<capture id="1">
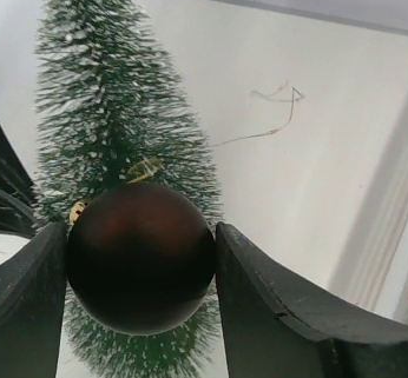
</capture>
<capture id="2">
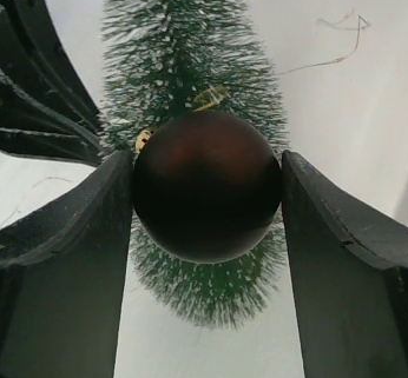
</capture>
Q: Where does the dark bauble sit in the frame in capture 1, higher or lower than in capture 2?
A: lower
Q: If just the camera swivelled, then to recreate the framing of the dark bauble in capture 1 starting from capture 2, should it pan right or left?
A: right
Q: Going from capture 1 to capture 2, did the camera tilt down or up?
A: down
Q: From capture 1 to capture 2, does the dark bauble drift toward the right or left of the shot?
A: right
